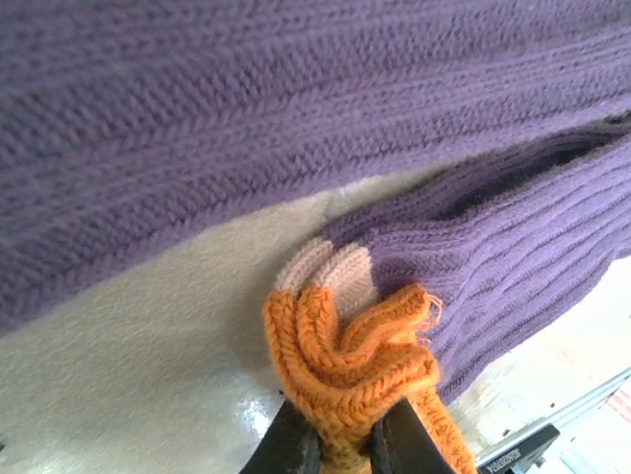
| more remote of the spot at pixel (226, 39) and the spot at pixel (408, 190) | the spot at pixel (408, 190) |
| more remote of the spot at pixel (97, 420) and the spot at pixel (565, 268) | the spot at pixel (565, 268) |
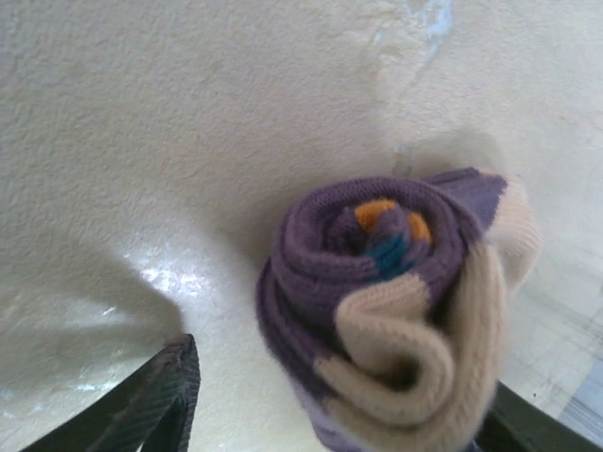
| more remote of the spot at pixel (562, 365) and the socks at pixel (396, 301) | the spot at pixel (562, 365) |
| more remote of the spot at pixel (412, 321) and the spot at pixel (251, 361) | the spot at pixel (251, 361) |
